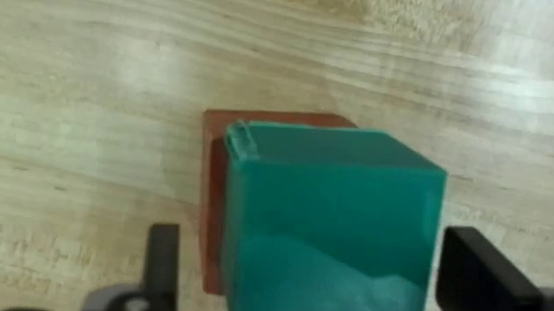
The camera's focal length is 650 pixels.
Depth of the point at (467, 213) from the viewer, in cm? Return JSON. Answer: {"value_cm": 25.3}
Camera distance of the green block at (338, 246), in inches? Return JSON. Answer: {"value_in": 6.1}
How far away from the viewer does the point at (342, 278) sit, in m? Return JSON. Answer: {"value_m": 0.155}
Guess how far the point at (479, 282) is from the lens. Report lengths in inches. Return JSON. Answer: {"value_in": 5.9}
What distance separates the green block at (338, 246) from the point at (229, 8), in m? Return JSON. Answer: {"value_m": 0.107}
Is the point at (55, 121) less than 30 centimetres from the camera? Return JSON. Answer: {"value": true}
